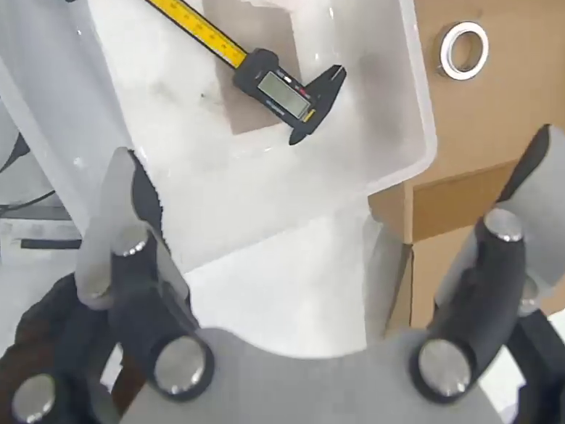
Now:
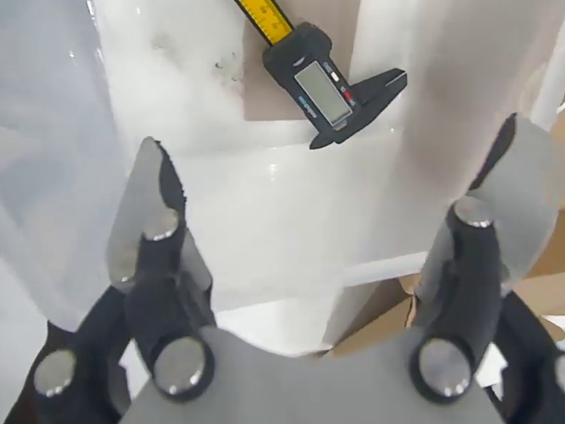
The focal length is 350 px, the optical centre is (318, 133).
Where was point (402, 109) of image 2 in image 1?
[351, 95]
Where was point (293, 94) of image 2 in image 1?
[261, 100]
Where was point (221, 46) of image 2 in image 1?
[202, 81]
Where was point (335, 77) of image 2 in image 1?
[288, 79]
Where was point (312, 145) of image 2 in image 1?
[291, 141]
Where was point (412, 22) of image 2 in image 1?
[335, 30]
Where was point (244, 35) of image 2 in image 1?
[216, 69]
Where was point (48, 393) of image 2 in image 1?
on the gripper
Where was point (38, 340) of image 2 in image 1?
out of view
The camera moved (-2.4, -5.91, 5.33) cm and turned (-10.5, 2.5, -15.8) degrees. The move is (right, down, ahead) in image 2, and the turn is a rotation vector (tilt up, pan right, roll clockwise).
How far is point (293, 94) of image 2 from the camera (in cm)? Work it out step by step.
In image 1: (261, 100)
Lens distortion: small
Corrected for the turn = (261, 100) rotated by (10.5, -2.5, 15.8) degrees = (264, 16)
Parallax in y = 16 - 94 = -78 px
Pixels from centre = 16 - 133 = -117 px
Depth = (focal length × move down - pixels from centre × move ahead) / parallax = (350 × (-5.91) - (-117) × 5.33) / (-78) = (-2068.5 - (-623.61)) / (-78) = -1444.89 / (-78) = 18.5 cm
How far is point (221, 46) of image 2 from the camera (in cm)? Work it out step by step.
In image 1: (202, 81)
Lens distortion: small
Corrected for the turn = (202, 81) rotated by (10.5, -2.5, 15.8) degrees = (207, -22)
Parallax in y = -22 - 46 = -68 px
Pixels from centre = -22 - 133 = -155 px
Depth = (focal length × move down - pixels from centre × move ahead) / parallax = (350 × (-5.91) - (-155) × 5.33) / (-68) = (-2068.5 - (-826.15)) / (-68) = -1242.35 / (-68) = 18.3 cm
